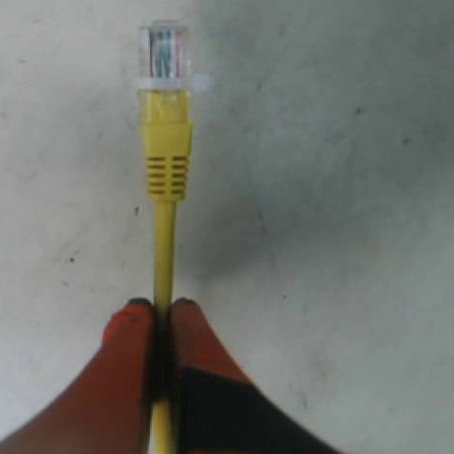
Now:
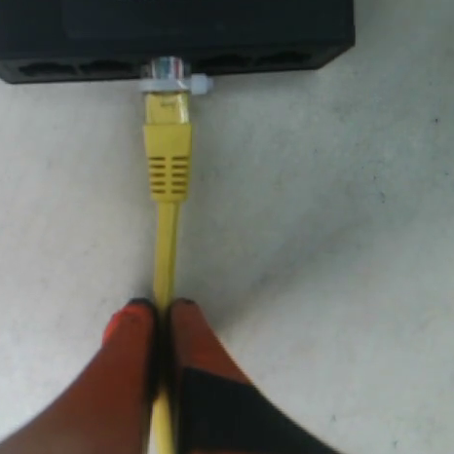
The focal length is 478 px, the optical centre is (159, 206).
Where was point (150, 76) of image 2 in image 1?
moved
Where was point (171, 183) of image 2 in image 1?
moved
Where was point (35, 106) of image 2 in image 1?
out of view
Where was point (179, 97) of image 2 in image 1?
moved
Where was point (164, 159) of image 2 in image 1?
moved
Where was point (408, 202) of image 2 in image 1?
out of view
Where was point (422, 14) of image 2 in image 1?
out of view
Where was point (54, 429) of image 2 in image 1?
on the gripper
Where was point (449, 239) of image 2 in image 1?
out of view
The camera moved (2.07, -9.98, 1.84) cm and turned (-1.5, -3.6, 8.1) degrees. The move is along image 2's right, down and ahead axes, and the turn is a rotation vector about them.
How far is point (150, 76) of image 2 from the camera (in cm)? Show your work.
Match in image 1: it moved, so can't triangulate
Depth by eye: about 10.0 cm
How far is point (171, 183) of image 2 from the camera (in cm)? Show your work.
Match in image 1: it moved, so can't triangulate
Depth by eye: about 10.7 cm
